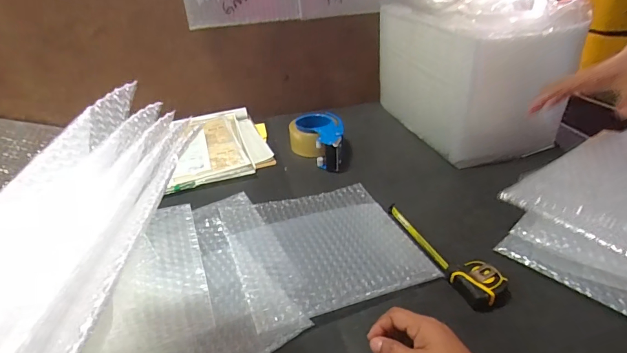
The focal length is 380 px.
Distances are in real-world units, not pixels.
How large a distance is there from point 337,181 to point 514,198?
11.56 inches

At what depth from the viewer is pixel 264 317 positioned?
428 mm

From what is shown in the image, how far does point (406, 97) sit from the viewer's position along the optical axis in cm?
82.6

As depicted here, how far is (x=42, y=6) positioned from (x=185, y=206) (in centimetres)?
52.1

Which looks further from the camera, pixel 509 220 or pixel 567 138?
pixel 567 138

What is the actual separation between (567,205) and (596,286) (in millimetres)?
100

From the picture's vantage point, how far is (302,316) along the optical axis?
43.8 cm

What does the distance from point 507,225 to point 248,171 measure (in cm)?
44.3

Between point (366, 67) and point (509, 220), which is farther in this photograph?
point (366, 67)

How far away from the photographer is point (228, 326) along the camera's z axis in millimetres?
426

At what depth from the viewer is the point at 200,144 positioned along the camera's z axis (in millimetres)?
798

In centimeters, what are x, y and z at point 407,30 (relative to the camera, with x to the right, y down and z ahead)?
(19.0, -29.4, 76.5)

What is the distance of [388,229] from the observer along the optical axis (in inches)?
22.48

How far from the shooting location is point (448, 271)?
492 mm

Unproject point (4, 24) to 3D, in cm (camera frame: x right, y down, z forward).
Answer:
(-59.6, -29.4, 73.1)

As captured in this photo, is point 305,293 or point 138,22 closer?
point 305,293

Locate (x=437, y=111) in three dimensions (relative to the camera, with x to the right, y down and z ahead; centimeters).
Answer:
(23.3, -12.2, 70.9)

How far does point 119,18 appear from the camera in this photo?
772 millimetres

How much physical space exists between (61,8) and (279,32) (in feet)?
1.424

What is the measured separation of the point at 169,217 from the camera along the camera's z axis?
56.2cm

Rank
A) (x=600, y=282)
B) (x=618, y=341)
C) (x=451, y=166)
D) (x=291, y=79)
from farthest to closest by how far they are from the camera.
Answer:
(x=291, y=79)
(x=451, y=166)
(x=600, y=282)
(x=618, y=341)

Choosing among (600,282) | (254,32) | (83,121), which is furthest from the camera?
(254,32)

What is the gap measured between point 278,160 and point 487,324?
48.5cm
